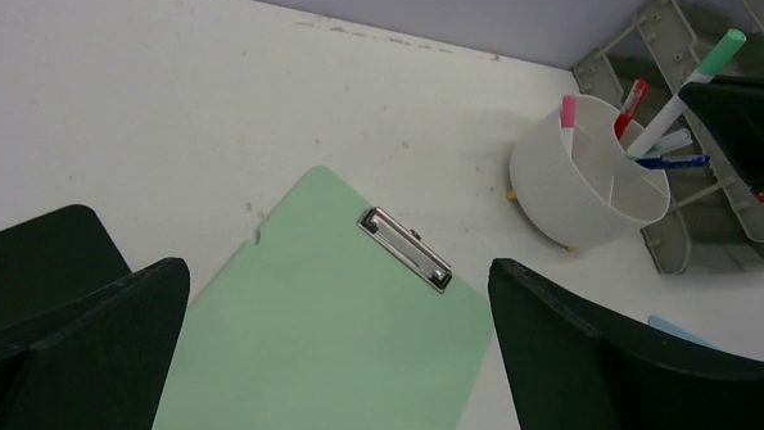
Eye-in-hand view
Which side should I shove the pink highlighter seen at <568, 103> from, left or right, so it slides out of the frame across the more distant side edge?
Options: left | right
right
The pink highlighter seen at <568, 103> never gets reached by a sideways scan starting at the image centre if the scan goes which way, left or right?
Options: left | right
left
